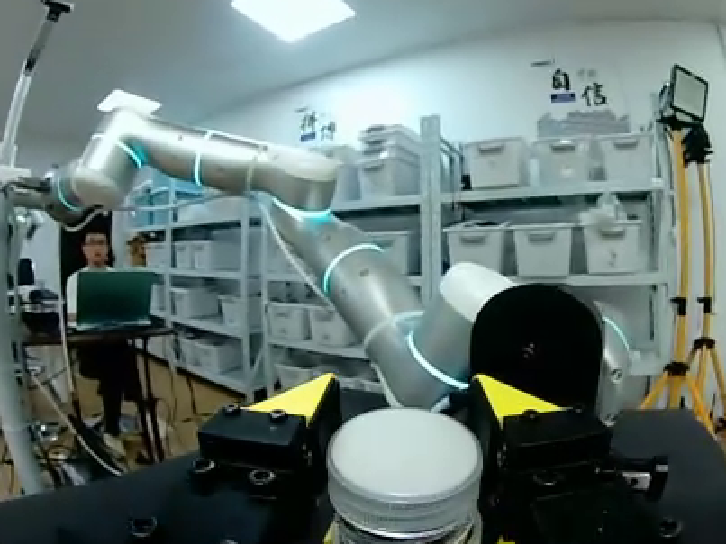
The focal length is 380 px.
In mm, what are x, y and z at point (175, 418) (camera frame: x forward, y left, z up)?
(2158, 1254, -967)

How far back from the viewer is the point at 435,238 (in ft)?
5.82

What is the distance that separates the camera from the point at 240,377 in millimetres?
2543

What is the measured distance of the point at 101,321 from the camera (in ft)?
3.78

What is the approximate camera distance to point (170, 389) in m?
2.62

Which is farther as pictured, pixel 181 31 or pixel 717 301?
pixel 181 31

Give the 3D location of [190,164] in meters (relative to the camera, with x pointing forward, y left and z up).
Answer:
(0.575, 0.295, 0.174)

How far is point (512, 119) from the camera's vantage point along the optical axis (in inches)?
82.58

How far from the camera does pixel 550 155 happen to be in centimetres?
155.6

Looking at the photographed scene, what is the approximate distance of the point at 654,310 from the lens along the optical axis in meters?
1.58

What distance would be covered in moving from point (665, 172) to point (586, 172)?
1.278 feet

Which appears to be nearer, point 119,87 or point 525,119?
point 525,119

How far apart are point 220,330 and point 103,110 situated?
284.8 centimetres

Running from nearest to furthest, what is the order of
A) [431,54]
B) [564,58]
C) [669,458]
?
[669,458] < [564,58] < [431,54]

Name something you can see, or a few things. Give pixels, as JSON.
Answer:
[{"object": "cap", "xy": [400, 480]}]

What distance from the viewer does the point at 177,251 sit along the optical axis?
270.8 centimetres

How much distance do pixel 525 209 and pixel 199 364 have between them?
2522 millimetres

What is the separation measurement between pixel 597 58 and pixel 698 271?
4.696 ft
